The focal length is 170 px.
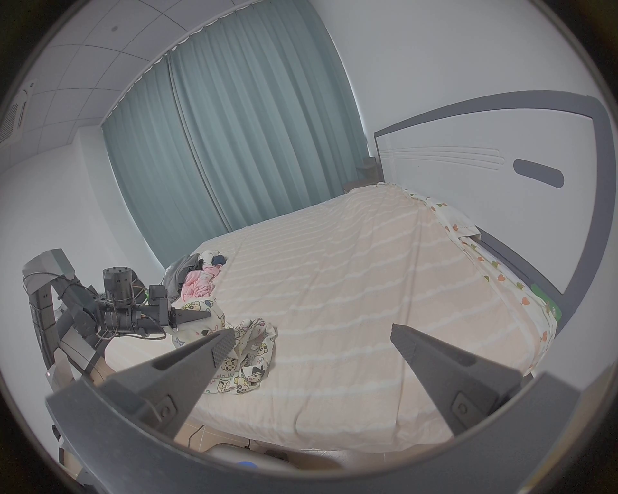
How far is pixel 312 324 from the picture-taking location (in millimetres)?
409

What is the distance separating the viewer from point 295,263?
703mm

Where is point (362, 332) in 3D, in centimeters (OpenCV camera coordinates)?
(11.9, 19.0, 33.8)

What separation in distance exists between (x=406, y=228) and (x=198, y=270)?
3.241 ft

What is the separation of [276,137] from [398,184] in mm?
1190

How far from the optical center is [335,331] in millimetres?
370

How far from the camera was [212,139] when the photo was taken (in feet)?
4.605

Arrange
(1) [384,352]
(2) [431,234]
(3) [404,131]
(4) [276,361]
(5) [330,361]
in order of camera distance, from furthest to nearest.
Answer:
1. (3) [404,131]
2. (2) [431,234]
3. (4) [276,361]
4. (5) [330,361]
5. (1) [384,352]

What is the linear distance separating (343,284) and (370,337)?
18.9cm

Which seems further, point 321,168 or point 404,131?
point 321,168

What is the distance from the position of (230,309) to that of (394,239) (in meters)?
0.627

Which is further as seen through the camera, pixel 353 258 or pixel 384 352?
pixel 353 258

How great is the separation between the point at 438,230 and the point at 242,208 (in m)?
1.801

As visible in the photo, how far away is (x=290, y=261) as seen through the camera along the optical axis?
73.6 centimetres

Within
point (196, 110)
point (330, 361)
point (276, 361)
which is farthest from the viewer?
point (196, 110)

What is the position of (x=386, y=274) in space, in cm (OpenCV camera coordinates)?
(21.5, 7.6, 43.1)

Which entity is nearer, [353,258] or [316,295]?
[316,295]

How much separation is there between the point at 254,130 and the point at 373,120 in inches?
43.20

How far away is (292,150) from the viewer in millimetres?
1479

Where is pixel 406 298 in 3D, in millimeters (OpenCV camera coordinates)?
(227, 120, 347)

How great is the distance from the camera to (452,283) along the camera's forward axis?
12.65 inches

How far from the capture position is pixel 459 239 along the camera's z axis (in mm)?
395

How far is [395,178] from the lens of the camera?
1.046 m
